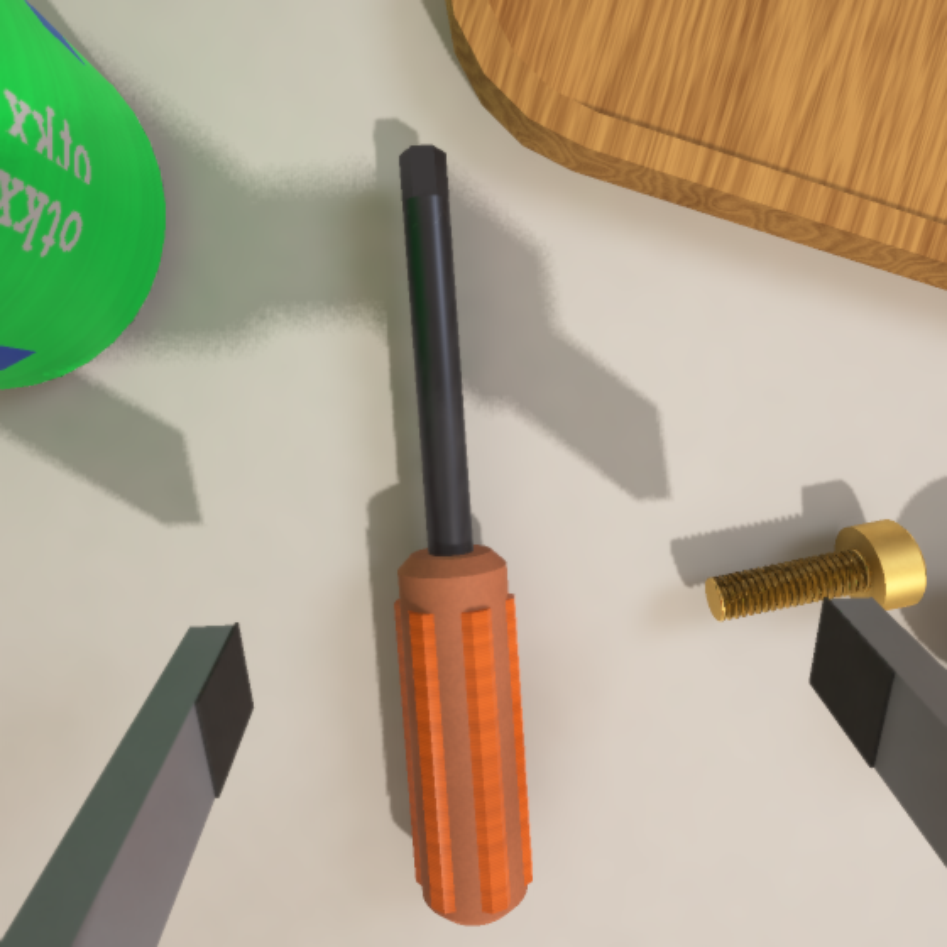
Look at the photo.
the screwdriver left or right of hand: left
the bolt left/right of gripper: right
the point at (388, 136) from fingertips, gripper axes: left by 3 centimeters / up by 8 centimeters / forward by 7 centimeters
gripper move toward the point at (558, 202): right by 1 centimeter / up by 7 centimeters / forward by 7 centimeters
